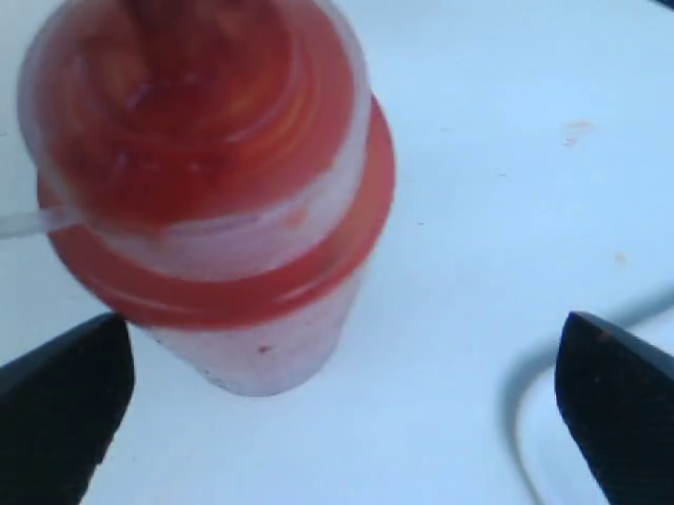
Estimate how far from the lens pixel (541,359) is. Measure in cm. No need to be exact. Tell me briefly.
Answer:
About 10 centimeters from the camera.
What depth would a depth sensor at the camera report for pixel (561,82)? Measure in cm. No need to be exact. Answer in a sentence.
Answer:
The camera is 30 centimeters from pixel (561,82).
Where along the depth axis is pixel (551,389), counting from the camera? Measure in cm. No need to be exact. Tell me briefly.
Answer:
Looks like 10 centimeters.
